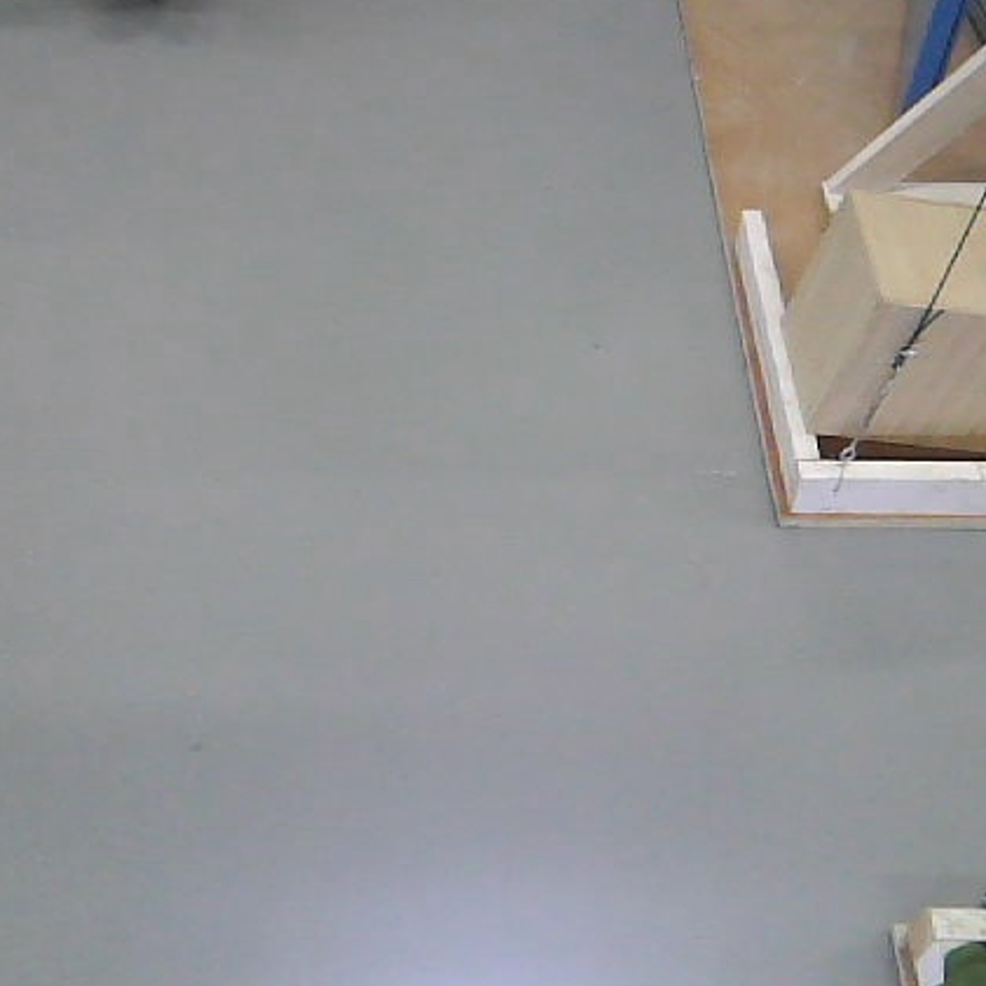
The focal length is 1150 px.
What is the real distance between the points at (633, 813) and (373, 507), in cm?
54.5
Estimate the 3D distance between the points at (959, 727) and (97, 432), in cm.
123.7
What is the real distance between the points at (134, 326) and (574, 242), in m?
0.734
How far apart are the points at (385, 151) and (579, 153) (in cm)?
35.6
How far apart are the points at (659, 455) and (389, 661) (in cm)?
49.1
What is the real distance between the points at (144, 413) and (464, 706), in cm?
67.9
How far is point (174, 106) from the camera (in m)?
2.248
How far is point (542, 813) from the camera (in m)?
1.328
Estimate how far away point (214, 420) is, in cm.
168.5
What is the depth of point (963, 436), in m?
1.578
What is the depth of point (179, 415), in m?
1.705
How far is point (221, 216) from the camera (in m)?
1.997
